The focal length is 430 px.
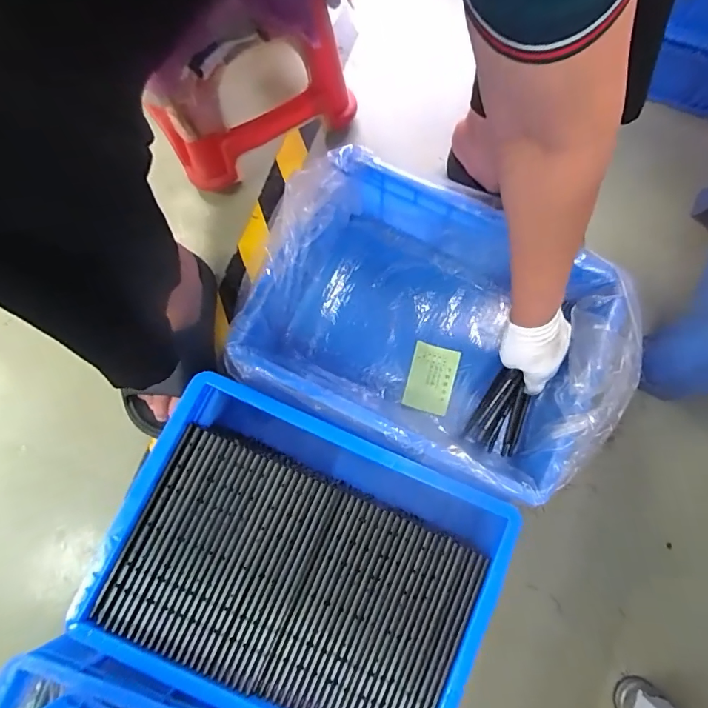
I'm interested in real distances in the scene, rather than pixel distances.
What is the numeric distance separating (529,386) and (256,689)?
17.98 inches

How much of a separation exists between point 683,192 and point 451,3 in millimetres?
508

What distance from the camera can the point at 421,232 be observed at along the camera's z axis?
0.642 m

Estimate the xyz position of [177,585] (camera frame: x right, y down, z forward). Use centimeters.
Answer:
(-18.8, 25.0, 46.4)

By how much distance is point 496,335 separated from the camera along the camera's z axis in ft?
1.986

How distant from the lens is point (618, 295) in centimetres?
50.3

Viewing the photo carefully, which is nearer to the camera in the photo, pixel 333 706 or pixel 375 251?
pixel 333 706

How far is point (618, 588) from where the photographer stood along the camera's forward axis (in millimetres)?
524

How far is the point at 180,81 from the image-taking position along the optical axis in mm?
506

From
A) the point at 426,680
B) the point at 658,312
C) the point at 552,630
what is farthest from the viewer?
the point at 658,312

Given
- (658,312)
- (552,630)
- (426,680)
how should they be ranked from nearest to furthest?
1. (426,680)
2. (552,630)
3. (658,312)

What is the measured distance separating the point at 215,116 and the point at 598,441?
0.616 meters

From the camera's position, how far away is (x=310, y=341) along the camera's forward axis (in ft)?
2.029

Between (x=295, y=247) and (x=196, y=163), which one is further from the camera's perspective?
(x=196, y=163)

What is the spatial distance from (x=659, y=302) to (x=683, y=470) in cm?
24.9

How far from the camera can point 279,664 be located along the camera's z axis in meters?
0.442

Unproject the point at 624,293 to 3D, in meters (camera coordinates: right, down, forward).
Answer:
(0.327, -0.072, 0.500)

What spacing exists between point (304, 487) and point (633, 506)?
1.456ft

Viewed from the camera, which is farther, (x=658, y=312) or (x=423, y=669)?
(x=658, y=312)

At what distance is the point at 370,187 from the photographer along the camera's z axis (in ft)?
1.920

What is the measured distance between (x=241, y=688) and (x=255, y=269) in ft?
1.717

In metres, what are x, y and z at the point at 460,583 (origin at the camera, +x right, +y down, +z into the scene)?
(0.116, 0.252, 0.445)

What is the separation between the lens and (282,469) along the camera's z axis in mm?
486
